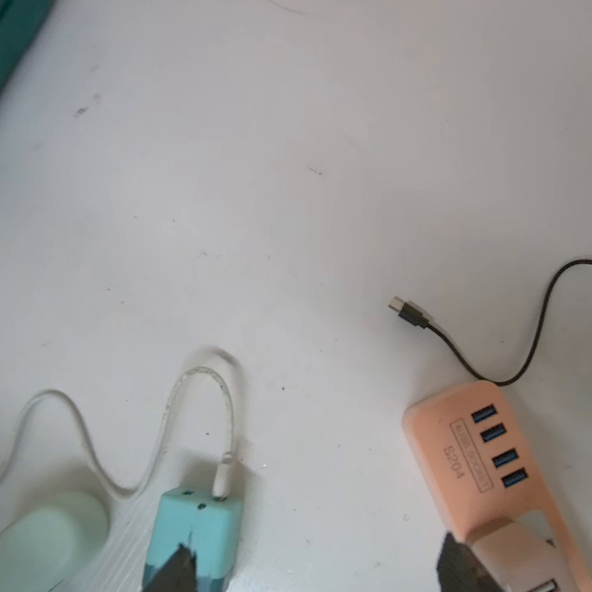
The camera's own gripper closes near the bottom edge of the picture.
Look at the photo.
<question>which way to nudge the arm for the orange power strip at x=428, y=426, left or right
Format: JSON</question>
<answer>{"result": "right"}</answer>
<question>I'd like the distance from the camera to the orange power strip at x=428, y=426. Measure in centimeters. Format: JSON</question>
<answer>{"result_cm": 20.4}</answer>
